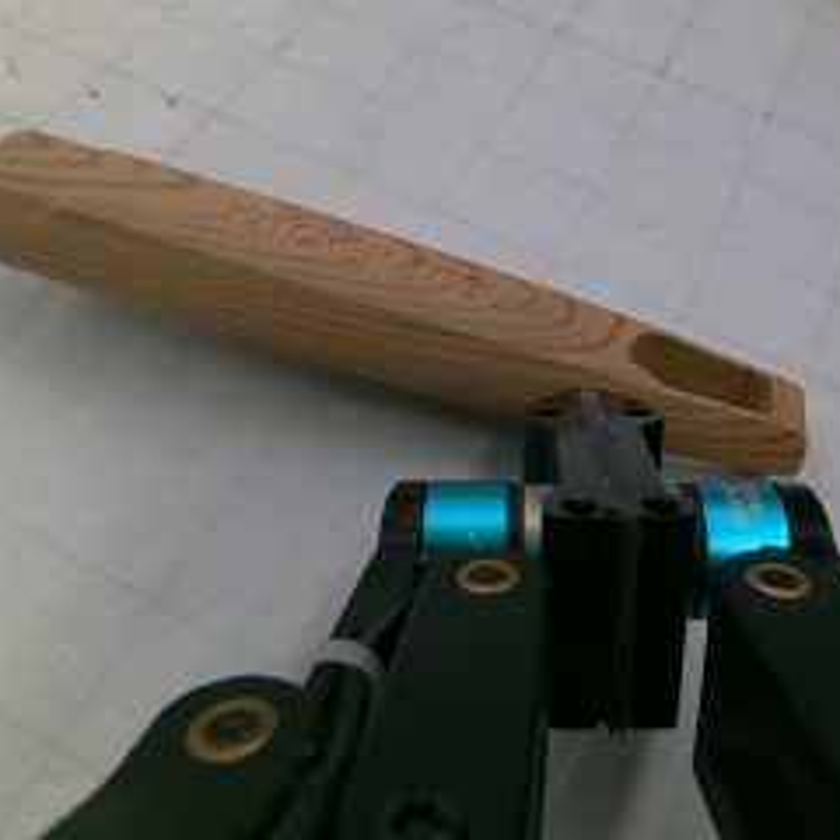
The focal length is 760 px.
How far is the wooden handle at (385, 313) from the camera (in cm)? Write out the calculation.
Physical size ~ 1.9 cm
Opposite edges: (367, 372), (407, 242)
Size in pixels = sqrt((407 - 367)**2 + (372 - 242)**2) = 136 px
Depth = focal length * physical size / size in pixels = 760 * 1.9 / 136 = 10.6 cm
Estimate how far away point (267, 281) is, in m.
0.10
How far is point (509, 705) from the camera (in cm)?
5.3
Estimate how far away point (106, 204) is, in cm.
10.1
